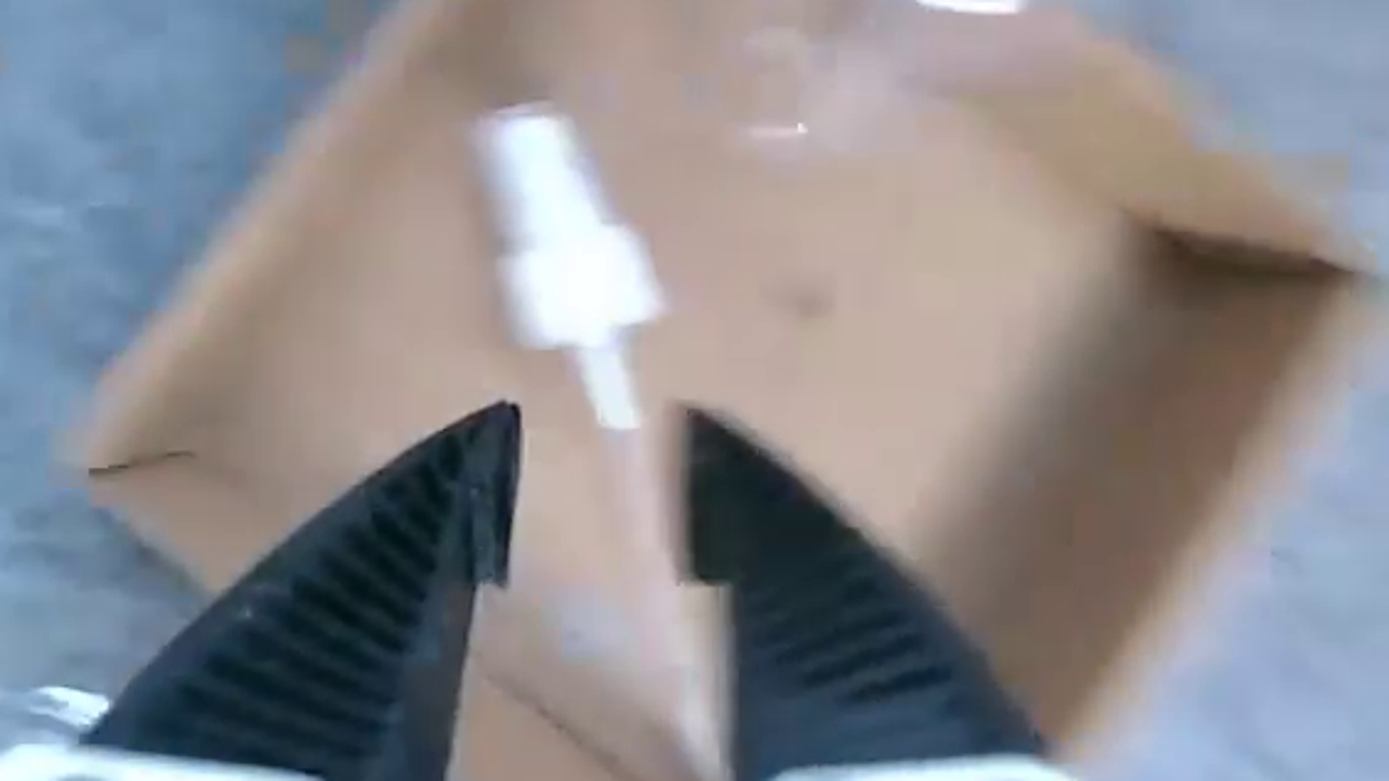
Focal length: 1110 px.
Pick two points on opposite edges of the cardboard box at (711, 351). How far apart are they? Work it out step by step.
True span ≈ 15.2 cm
Edge pixels: (356, 71), (1132, 682)
Span in the image = √((1132 - 356)² + (682 - 71)²) = 988 px
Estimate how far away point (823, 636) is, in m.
0.093
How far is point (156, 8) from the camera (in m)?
0.202
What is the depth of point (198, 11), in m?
0.203
